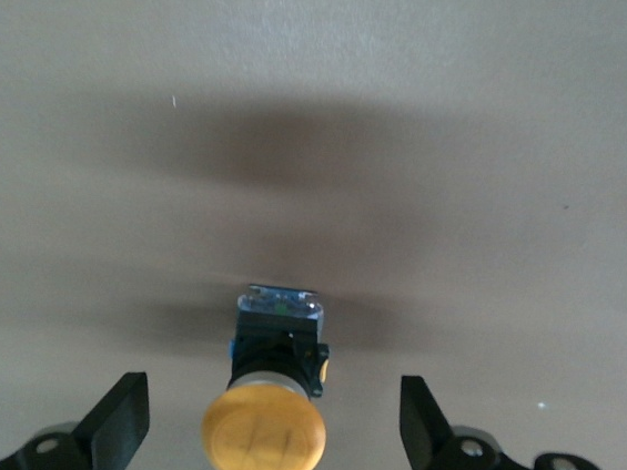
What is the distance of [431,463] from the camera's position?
10.1 centimetres

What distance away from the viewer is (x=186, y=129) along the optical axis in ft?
0.574

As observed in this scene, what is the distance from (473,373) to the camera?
0.215 meters

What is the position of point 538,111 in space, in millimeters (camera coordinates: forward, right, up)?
(174, 92, 50)

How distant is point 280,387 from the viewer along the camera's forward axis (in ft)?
0.423

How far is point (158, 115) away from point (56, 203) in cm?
6.1

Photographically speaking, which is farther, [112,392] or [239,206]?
[239,206]

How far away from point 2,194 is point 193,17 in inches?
4.46

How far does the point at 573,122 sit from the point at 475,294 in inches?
3.31

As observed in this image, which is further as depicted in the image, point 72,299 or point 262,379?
point 72,299

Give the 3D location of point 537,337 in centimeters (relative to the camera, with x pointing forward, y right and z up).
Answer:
(20.9, 10.9, -5.0)

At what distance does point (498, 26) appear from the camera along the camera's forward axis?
6.44 inches

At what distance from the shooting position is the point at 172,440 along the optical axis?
0.748 ft

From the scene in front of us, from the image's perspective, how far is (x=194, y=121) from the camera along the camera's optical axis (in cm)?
17.4

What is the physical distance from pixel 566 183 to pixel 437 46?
81mm

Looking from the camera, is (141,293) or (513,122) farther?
(141,293)

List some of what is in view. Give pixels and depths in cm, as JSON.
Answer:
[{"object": "yellow button", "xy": [265, 437], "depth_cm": 12.8}]

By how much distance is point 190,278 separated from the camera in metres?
0.197
